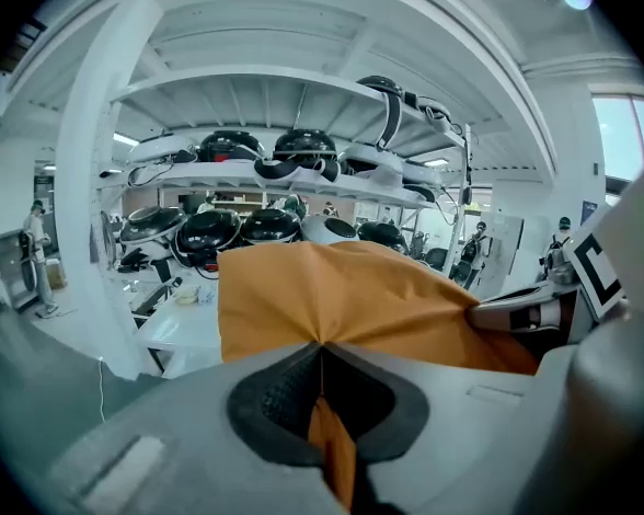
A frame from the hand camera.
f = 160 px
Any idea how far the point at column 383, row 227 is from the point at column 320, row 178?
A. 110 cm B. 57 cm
B. 57 cm

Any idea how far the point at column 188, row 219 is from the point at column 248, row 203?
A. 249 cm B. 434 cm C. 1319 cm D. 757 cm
B. 434 cm

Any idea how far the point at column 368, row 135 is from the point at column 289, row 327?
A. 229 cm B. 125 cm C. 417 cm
B. 125 cm

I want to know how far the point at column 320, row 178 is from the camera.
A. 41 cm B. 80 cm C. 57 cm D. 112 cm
C. 57 cm

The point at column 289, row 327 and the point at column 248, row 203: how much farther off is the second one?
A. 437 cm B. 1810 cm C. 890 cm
A. 437 cm

